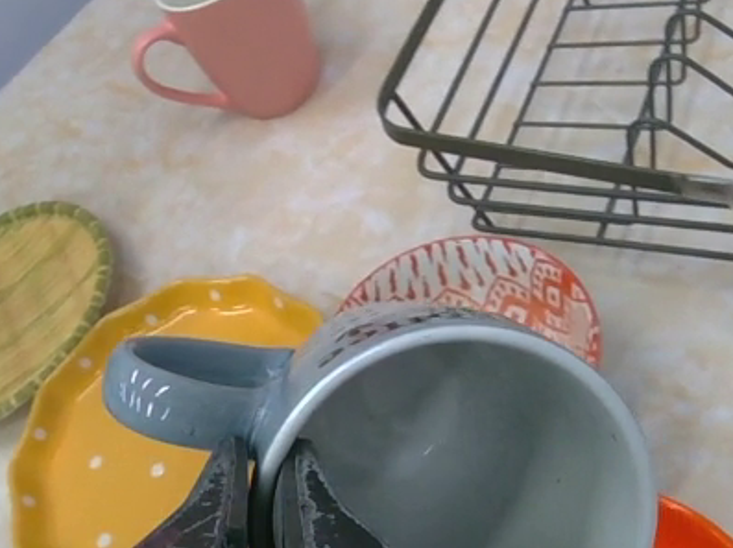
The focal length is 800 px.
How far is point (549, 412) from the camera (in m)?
0.15
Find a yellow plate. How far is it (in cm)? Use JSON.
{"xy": [100, 480], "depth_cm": 42.8}
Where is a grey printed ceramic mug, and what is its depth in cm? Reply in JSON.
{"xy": [469, 428], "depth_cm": 17.0}
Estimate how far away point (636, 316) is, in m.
0.37
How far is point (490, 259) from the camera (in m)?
0.36
